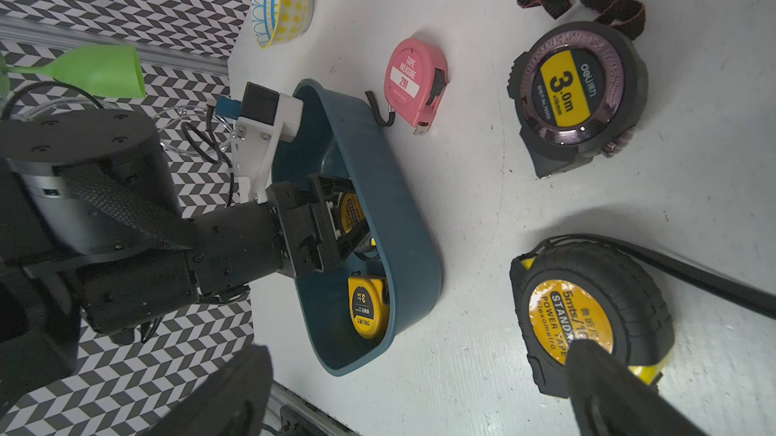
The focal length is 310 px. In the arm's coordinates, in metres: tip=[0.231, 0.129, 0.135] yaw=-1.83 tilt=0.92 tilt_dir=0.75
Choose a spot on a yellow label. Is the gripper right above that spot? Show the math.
Yellow label: pixel (567, 316)
Spot straight below the gripper: (542, 279)
Gap right in the picture ~ 0.012 m
Gap up in the picture ~ -0.013 m
Picture right, in the arm's axes = (cos(yaw), sin(yaw)) = (cos(-1.83), sin(-1.83)) = (-0.256, -0.967)
Picture up, in the arm's axes = (-sin(yaw), cos(yaw)) = (0.967, -0.256)
Move = gap right * picture right + gap up * picture up = 0.012 * (-0.256, -0.967) + (-0.013) * (0.967, -0.256) = (-0.016, -0.008) m
Goal = tip + move = (0.231, 0.129) + (-0.016, -0.008) = (0.215, 0.121) m
Distance to move = sqrt((-0.016)**2 + (-0.008)**2) = 0.018 m
Lined up (within 0.02 m)? 0.018 < 0.02, so yes
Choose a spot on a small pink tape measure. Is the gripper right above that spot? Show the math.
Small pink tape measure: pixel (417, 78)
Spot straight below the gripper: (542, 279)
Gap right in the picture ~ -0.100 m
Gap up in the picture ~ 0.116 m
Picture right, in the arm's axes = (cos(yaw), sin(yaw)) = (cos(-1.83), sin(-1.83)) = (-0.256, -0.967)
Picture up, in the arm's axes = (-sin(yaw), cos(yaw)) = (0.967, -0.256)
Move = gap right * picture right + gap up * picture up = -0.100 * (-0.256, -0.967) + 0.116 * (0.967, -0.256) = (0.138, 0.067) m
Goal = tip + move = (0.231, 0.129) + (0.138, 0.067) = (0.369, 0.196) m
Distance to move = sqrt(0.138**2 + 0.067**2) = 0.153 m
Lined up (within 0.02 m)? 0.153 >= 0.02, so no
